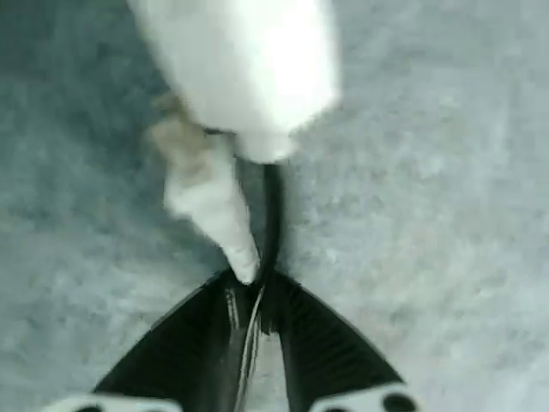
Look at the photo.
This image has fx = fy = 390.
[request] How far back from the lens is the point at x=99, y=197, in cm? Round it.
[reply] 11 centimetres.
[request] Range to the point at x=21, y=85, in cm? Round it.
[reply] 10 centimetres.
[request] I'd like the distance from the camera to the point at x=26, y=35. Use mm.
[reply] 92 millimetres.
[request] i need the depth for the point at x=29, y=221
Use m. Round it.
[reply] 0.11 metres.
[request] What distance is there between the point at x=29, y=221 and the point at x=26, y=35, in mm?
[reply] 52 millimetres.
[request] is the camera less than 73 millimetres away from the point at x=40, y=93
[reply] No.
